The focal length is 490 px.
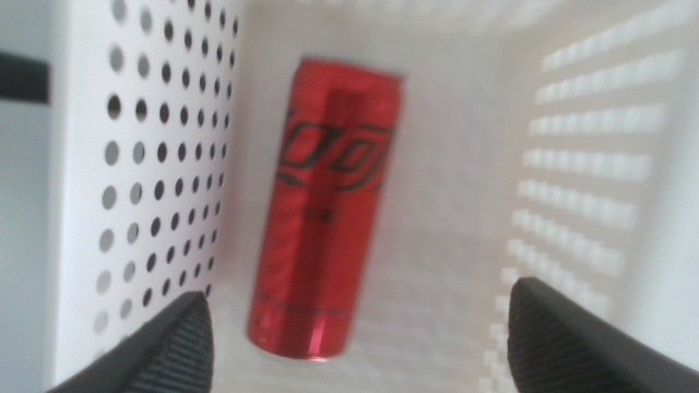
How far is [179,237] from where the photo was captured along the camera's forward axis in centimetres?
21.8

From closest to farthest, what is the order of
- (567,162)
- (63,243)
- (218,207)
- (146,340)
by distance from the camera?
(146,340) < (63,243) < (567,162) < (218,207)

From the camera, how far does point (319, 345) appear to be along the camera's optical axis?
227 mm

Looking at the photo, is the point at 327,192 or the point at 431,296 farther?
the point at 431,296

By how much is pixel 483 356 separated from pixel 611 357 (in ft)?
0.675

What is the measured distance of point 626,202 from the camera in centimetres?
17.3

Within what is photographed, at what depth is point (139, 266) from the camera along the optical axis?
0.184 m

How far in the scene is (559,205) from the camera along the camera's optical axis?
0.714 ft

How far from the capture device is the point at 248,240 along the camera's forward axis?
0.914ft

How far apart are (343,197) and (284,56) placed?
0.095m

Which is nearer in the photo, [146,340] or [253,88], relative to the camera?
[146,340]

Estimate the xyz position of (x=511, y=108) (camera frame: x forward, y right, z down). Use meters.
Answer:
(0.259, 0.085, -0.046)

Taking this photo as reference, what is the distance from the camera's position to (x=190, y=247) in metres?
0.233

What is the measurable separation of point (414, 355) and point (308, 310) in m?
0.088

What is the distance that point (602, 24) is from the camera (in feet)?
0.634

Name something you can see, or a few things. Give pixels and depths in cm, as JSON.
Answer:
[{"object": "slim red can", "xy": [327, 207], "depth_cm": 22.1}]

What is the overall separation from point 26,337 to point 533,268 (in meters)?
0.289

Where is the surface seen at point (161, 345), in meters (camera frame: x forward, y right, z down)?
(0.091, -0.034, 0.027)
